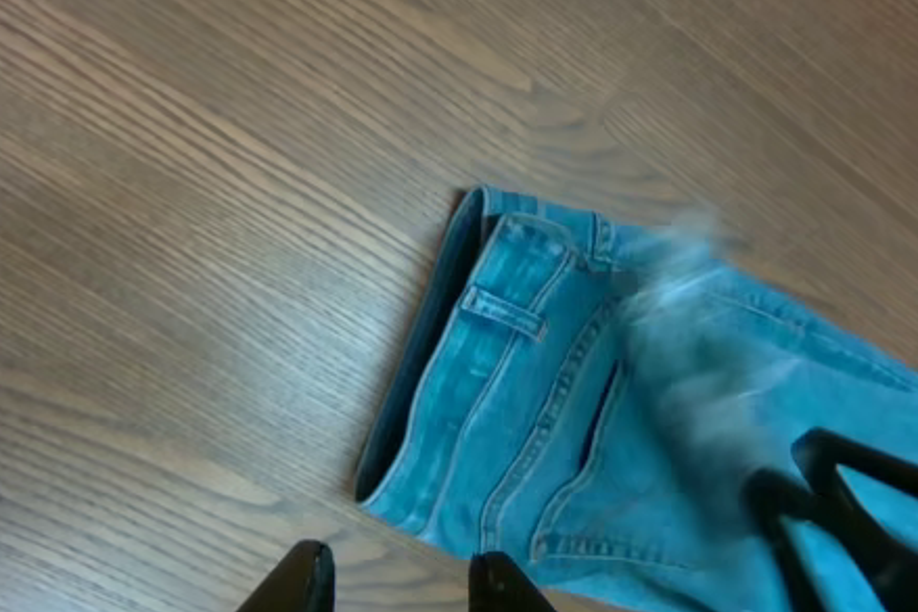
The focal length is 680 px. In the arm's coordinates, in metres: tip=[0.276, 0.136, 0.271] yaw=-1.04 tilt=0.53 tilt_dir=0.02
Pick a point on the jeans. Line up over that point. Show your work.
Jeans: pixel (553, 374)
Spot straight below the gripper: (257, 399)
Error right in the picture ≈ 0.162 m
Error up in the picture ≈ 0.013 m
Picture right, in the arm's axes = (cos(yaw), sin(yaw)) = (cos(-1.04), sin(-1.04)) = (0.506, -0.862)
Picture up, in the arm's axes = (-sin(yaw), cos(yaw)) = (0.862, 0.506)
Move = error right * picture right + error up * picture up = 0.162 * (0.506, -0.862) + 0.013 * (0.862, 0.506) = (0.093, -0.133) m
New position = tip + move = (0.276, 0.136) + (0.093, -0.133) = (0.369, 0.003) m
Length of the move = sqrt(0.093^2 + (-0.133)^2) = 0.162 m
Lined up before the move (within 0.02 m)? 0.162 >= 0.02, so no
